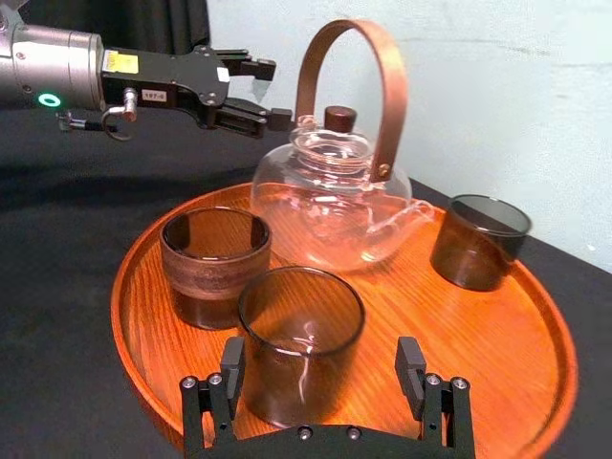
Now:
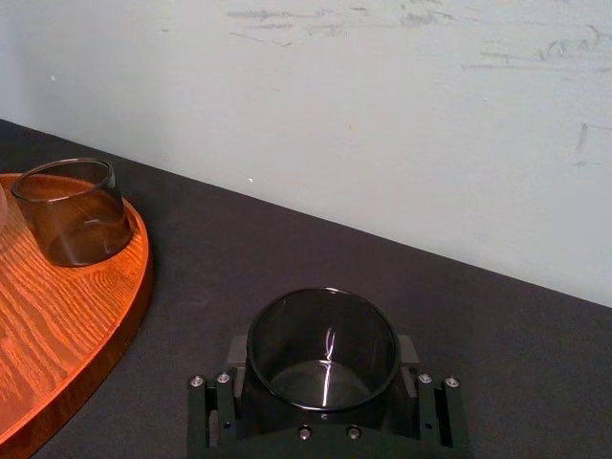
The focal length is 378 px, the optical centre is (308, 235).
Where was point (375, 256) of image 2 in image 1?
out of view
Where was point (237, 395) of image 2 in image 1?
on the gripper
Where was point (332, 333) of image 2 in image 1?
out of view
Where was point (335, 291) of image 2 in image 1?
out of view
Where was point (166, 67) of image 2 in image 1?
[547, 124]
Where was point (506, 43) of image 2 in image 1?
out of view
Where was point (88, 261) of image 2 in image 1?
[483, 284]
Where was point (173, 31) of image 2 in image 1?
[580, 95]
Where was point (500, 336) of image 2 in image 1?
out of view
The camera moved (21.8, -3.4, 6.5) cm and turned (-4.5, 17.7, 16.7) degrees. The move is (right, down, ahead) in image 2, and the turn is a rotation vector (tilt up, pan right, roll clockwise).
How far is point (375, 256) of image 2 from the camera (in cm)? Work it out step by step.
Same point in image 1: out of view, so can't triangulate
Depth ≈ 31.9 cm
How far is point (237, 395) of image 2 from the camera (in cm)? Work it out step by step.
Same point in image 1: it moves with the camera, so can't triangulate
Depth ≈ 15.1 cm
